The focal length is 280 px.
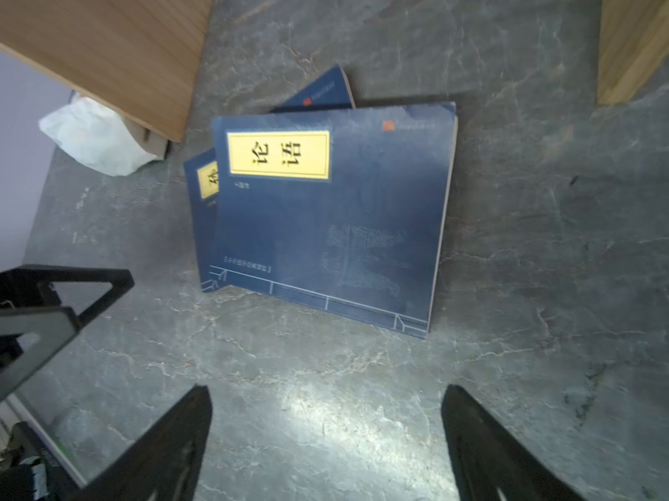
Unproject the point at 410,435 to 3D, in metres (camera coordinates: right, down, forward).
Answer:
(0.048, 0.109, 0.182)

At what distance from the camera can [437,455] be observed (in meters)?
0.175

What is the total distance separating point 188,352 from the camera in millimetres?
272

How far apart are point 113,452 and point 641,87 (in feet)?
1.694

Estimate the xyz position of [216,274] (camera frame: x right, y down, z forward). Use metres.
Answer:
(-0.103, 0.019, 0.243)

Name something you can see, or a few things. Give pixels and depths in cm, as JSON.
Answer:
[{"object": "yellow title label", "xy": [279, 155], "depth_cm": 20.8}]

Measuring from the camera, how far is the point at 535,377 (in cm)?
16.1

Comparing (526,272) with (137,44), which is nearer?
(526,272)

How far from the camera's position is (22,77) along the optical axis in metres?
0.441

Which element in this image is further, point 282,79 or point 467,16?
point 282,79

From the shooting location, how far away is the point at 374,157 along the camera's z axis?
180 millimetres

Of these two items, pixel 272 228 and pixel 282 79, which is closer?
pixel 272 228

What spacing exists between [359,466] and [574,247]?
0.181m

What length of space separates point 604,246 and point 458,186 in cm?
8.0

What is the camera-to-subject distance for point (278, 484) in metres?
0.214

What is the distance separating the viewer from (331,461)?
0.655 ft

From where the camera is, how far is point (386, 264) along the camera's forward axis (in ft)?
0.609

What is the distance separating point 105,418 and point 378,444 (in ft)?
1.042
